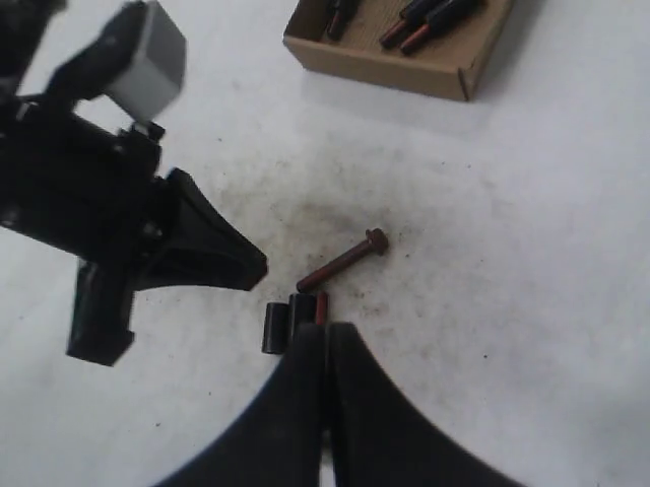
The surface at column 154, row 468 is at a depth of 360 millimeters.
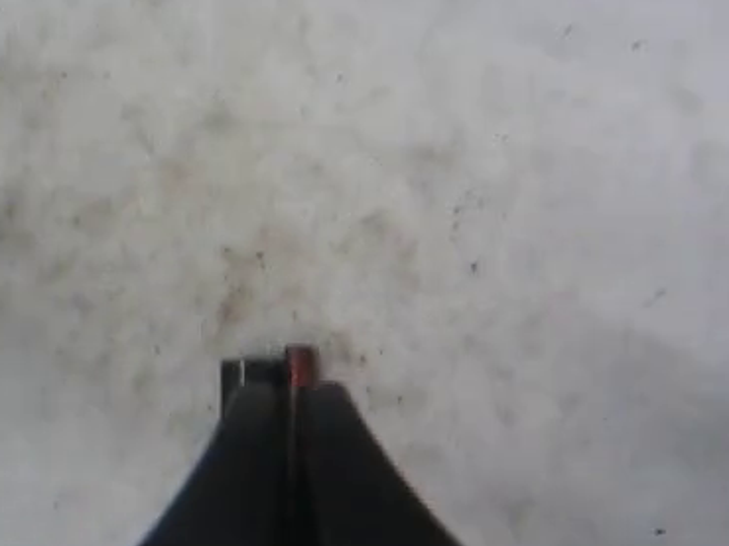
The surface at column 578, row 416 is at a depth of 285 millimeters.
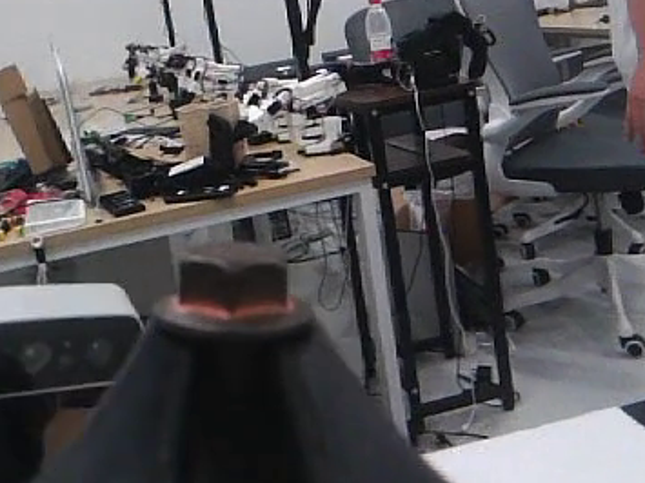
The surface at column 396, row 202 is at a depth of 2675 millimeters.
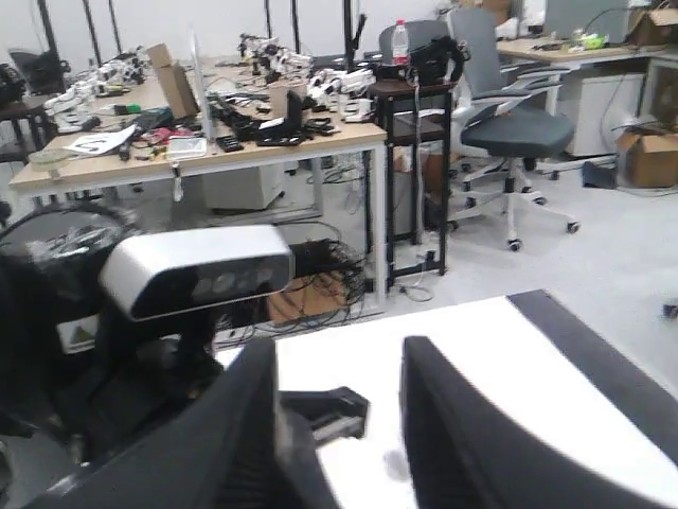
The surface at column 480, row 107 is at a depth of 2403 millimeters.
